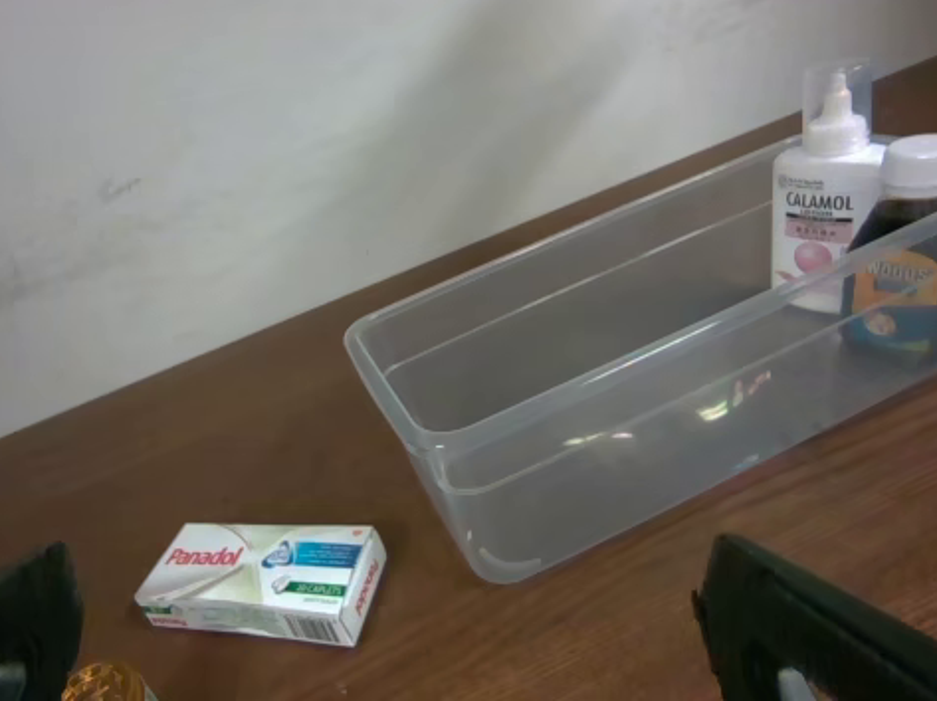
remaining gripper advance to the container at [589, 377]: 6.1 in
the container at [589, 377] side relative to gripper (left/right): right
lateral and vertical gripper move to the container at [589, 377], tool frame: right by 3.0 in and down by 2.1 in
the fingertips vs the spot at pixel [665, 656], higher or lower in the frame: higher
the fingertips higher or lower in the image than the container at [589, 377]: lower
